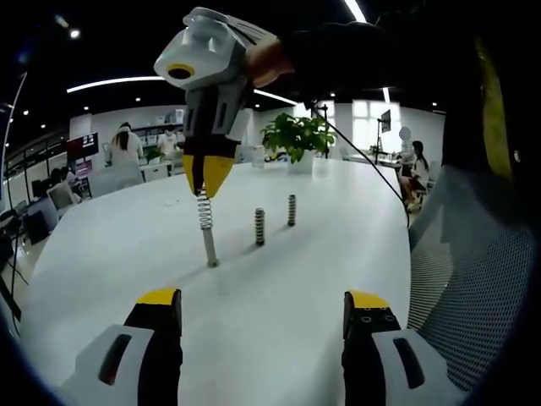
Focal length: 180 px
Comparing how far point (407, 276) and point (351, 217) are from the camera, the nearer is point (407, 276).
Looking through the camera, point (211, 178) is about 17 cm away.
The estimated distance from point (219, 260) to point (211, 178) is 12 cm.
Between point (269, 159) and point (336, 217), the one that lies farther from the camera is point (269, 159).
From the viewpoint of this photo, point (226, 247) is 27 cm away.
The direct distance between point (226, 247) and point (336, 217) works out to 24 cm.
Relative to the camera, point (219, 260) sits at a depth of 24 cm.
